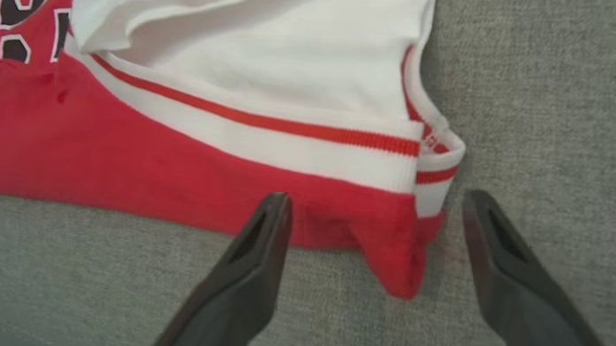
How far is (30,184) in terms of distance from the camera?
8.12 inches

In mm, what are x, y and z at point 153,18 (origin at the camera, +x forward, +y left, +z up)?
(148, 49, 51)

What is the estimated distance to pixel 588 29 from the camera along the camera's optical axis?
0.110m

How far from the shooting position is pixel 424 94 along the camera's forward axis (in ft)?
0.382

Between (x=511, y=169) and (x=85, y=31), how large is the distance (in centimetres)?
14.3

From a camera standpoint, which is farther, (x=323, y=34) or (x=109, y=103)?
(x=109, y=103)

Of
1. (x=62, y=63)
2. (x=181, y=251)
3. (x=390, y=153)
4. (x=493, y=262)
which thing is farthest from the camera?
(x=62, y=63)

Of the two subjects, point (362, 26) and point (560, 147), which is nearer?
point (560, 147)

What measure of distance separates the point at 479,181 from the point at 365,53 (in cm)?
4.9

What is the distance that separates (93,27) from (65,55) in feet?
0.215

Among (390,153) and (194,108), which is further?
(194,108)

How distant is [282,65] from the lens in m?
0.133

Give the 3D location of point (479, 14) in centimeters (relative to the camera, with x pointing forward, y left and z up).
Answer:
(12.5, -5.1, 4.8)

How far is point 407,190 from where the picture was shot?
0.102 meters

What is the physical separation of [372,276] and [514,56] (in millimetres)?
75

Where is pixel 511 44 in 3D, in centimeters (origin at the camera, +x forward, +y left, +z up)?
(11.9, -5.8, 3.7)

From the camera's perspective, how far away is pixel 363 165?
0.109m

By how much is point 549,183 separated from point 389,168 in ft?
0.143

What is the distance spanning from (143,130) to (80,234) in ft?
0.193

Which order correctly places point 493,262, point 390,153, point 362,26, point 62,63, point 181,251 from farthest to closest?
point 62,63 → point 181,251 → point 362,26 → point 390,153 → point 493,262

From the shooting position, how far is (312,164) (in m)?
0.118

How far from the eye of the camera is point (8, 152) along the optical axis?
0.701ft

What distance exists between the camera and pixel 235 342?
75mm
